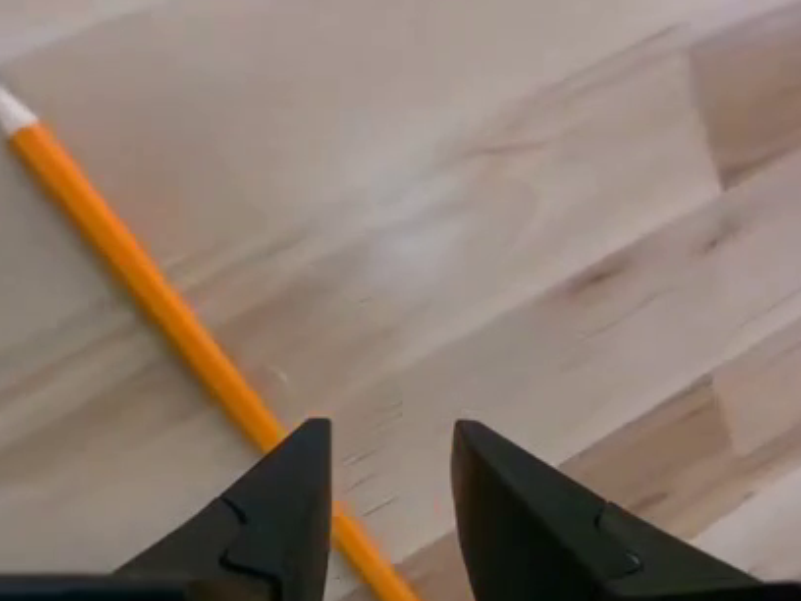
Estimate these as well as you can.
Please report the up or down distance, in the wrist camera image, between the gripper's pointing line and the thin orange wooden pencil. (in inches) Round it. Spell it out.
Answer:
Two inches up
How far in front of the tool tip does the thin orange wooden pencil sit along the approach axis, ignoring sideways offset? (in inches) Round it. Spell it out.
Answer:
One inch
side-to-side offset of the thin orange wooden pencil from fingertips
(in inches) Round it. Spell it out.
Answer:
Three inches to the left
